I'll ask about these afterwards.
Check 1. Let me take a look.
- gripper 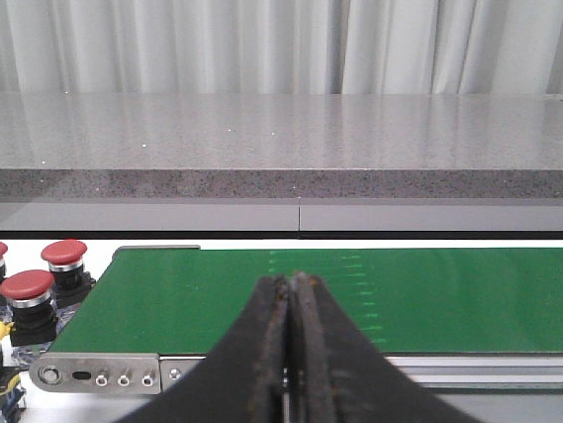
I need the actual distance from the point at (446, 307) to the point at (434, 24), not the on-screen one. ~95.6 centimetres.
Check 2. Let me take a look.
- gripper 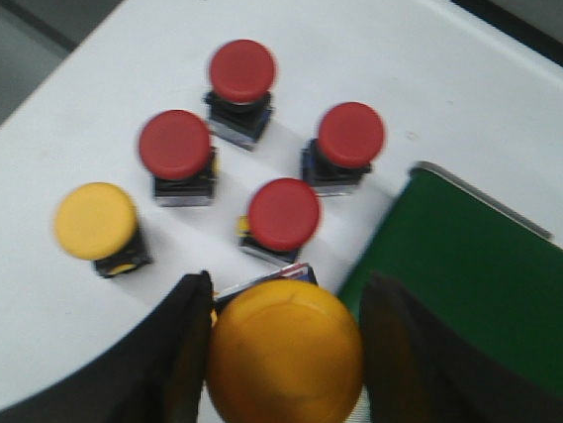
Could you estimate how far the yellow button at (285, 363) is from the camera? ~11.1 centimetres.
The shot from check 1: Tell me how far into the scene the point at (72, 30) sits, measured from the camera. ~104.7 centimetres.
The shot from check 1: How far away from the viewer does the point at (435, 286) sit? ~38.7 centimetres.
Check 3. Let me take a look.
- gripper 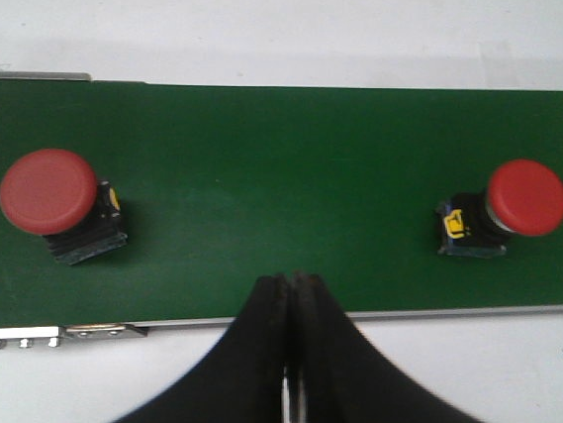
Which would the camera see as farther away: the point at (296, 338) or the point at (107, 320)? The point at (107, 320).
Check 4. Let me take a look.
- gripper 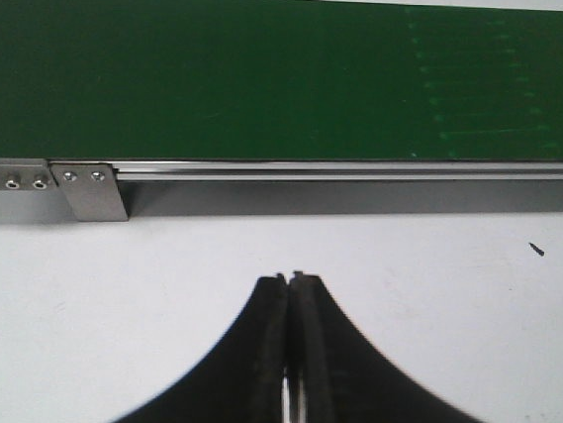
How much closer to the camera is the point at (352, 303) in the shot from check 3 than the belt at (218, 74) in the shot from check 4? 4.5 centimetres.
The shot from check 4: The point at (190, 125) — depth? ~30.2 centimetres.
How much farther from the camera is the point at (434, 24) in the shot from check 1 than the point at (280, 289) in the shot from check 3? 101.7 centimetres.
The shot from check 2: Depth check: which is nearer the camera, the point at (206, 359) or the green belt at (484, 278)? The point at (206, 359).
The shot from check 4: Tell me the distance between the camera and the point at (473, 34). ~37.1 centimetres.
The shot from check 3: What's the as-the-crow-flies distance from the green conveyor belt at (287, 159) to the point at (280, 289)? ~19.5 centimetres.
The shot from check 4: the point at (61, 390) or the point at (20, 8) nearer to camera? The point at (61, 390).
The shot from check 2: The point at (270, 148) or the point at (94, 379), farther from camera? The point at (270, 148).
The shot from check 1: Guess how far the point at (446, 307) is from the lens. ~36.0 centimetres.
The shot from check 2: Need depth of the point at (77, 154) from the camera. ~32.1 centimetres.
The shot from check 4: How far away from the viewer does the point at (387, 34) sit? ~36.1 centimetres.
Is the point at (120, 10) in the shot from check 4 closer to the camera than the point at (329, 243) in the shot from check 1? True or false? True.
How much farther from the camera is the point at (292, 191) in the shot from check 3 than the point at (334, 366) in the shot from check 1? 22.2 centimetres.
